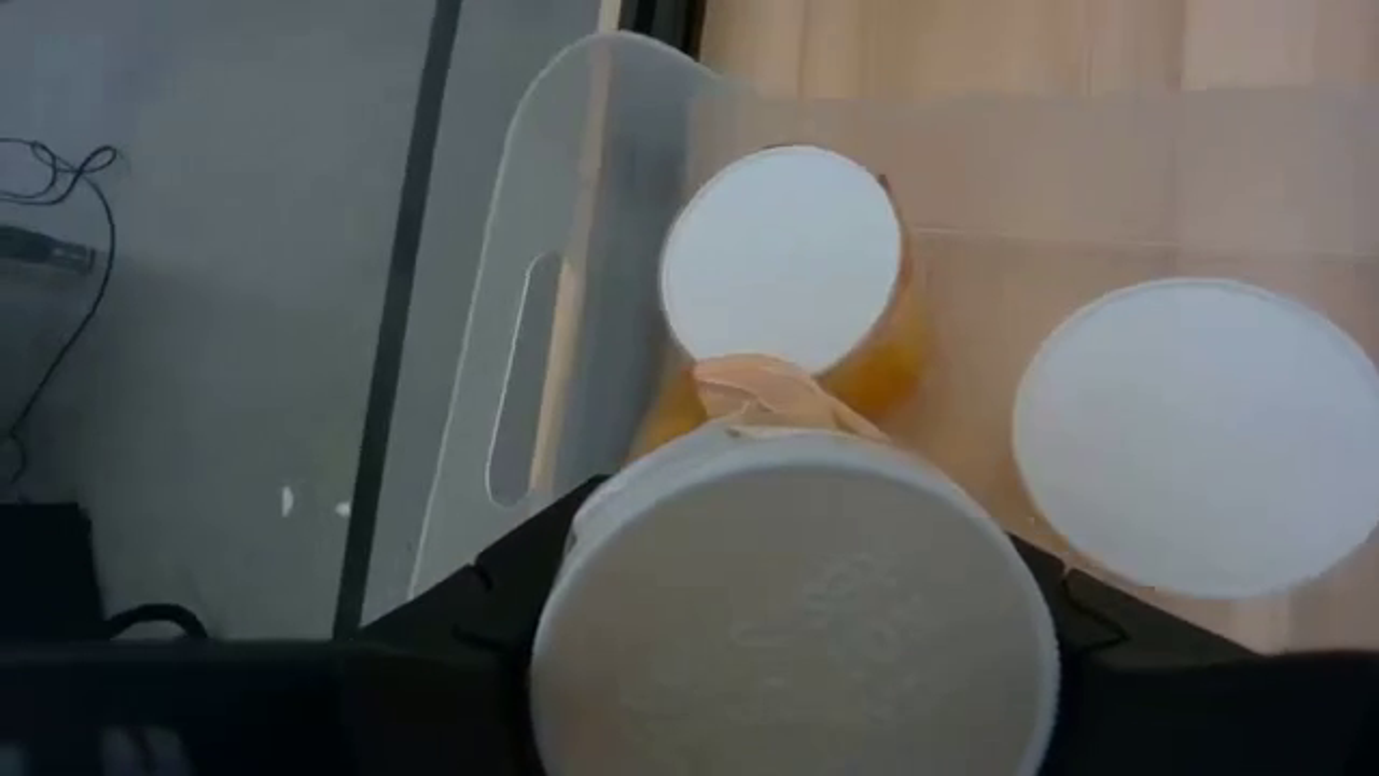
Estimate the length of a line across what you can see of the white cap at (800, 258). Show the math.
True size ≈ 4.6 cm
Opposite edges: (666, 243), (899, 269)
Size in the image = √((899 - 666)² + (269 - 243)²) = 234 px
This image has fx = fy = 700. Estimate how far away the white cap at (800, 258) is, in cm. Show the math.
Depth = focal length × true size / size in the image = 700 × 4.6 / 234 = 13.8 cm
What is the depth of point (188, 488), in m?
1.624
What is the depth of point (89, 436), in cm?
181.8
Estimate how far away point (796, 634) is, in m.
0.064
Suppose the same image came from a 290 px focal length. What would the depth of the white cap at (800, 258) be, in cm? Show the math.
Depth = focal length × true size / size in the image = 290 × 4.6 / 234 = 5.7 cm
